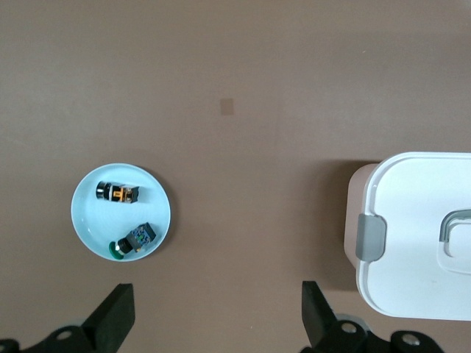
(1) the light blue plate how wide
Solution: 7.3 inches
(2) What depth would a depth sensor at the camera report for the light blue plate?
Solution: 21.5 inches
